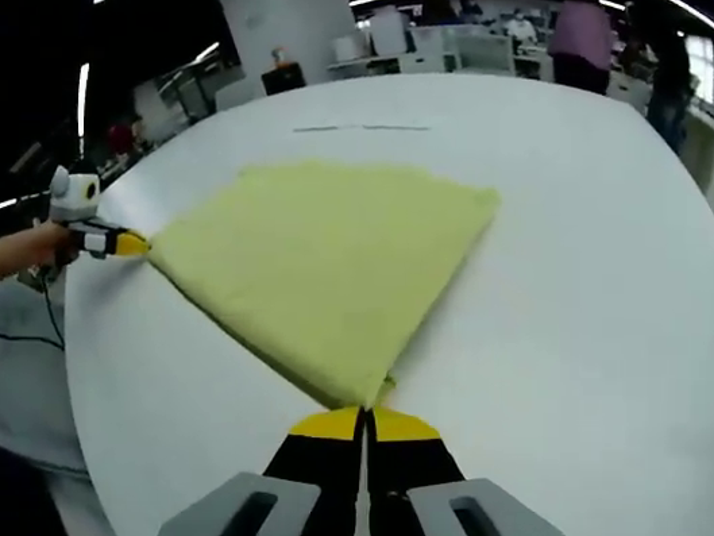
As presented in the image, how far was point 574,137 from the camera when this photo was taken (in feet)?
0.986

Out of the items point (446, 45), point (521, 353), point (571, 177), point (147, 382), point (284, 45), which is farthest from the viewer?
point (284, 45)

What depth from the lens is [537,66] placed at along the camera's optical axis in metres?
1.382

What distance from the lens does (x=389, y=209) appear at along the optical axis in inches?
9.12

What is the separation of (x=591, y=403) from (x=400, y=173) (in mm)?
259

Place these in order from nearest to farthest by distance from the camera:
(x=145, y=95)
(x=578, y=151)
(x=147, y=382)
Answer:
(x=147, y=382)
(x=578, y=151)
(x=145, y=95)

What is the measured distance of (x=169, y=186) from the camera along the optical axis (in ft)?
1.768

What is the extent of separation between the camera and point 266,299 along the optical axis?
189 mm

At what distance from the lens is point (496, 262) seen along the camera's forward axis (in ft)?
0.591

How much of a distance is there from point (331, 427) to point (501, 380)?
0.091 m

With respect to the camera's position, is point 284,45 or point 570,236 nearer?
point 570,236

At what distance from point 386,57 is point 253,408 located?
2.622 metres

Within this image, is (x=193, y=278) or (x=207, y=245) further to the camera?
(x=207, y=245)

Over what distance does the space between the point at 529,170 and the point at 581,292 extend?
0.167m

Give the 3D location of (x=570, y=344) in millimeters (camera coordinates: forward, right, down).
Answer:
(124, 120, 42)

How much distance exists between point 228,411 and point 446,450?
128 millimetres

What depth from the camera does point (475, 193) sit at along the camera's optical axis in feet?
0.775

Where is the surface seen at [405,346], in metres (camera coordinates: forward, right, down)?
(0.153, 0.027, 0.043)

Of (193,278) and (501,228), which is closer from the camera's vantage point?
(501,228)

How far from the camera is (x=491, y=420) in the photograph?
112 millimetres

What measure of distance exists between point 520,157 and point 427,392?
285mm

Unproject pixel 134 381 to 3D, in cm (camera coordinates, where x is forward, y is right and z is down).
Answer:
(17.2, -18.7, 9.3)

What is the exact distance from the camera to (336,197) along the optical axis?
26.9cm
